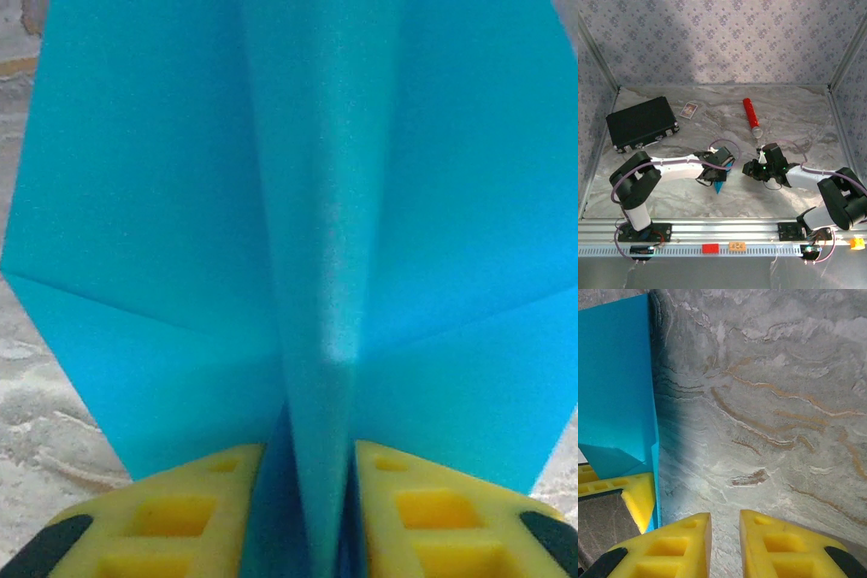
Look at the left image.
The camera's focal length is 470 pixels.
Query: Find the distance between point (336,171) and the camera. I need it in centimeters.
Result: 7
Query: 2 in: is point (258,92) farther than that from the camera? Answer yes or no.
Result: yes
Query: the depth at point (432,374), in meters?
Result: 0.08
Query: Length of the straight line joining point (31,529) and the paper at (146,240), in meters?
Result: 0.06
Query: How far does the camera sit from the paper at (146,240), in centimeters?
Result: 7
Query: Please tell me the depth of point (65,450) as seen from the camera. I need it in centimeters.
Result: 9
